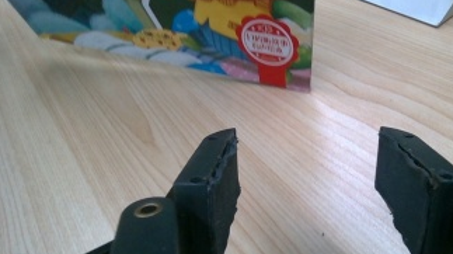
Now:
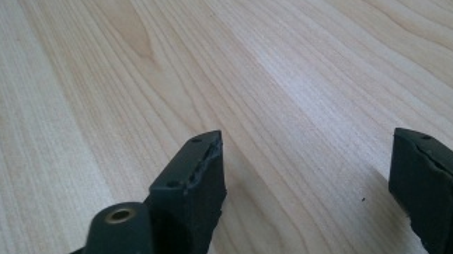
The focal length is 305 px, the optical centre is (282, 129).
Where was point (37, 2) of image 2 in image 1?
[63, 110]
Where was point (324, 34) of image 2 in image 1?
[286, 107]
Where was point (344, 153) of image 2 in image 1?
[306, 199]
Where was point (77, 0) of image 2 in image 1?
[94, 105]
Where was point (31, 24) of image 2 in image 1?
[59, 128]
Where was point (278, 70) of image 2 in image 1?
[252, 140]
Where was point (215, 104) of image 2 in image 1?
hidden
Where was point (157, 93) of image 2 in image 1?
[159, 170]
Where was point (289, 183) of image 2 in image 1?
[264, 228]
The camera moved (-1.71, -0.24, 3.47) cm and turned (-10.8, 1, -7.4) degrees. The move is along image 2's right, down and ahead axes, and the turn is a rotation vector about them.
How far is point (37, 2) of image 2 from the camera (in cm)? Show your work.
In image 1: (63, 110)
Lens distortion: small
With the camera's turn undone = (63, 110) rotated by (10.8, -1, 7.4) degrees = (54, 20)
Shift in y = 20 − 2 = 18 px
Pixels from centre = 20 − 129 = -109 px
Depth = (focal length × move down − pixels from centre × move ahead) / shift = (305 × (-0.24) − (-109) × 3.47) / 18 = (-73.2 − (-378.23)) / 18 = 305.03 / 18 = 16.9 cm
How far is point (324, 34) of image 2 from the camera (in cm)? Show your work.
In image 1: (286, 107)
Lens distortion: small
With the camera's turn undone = (286, 107) rotated by (10.8, -1, 7.4) degrees = (287, 48)
Shift in x = 287 − 324 = -37 px
Pixels from centre = 287 − 282 = 5 px
Depth = (focal length × move right − pixels from centre × move ahead) / shift = (305 × (-1.71) − 5 × 3.47) / (-37) = (-521.55 − 17.35) / (-37) = -538.9 / (-37) = 14.6 cm
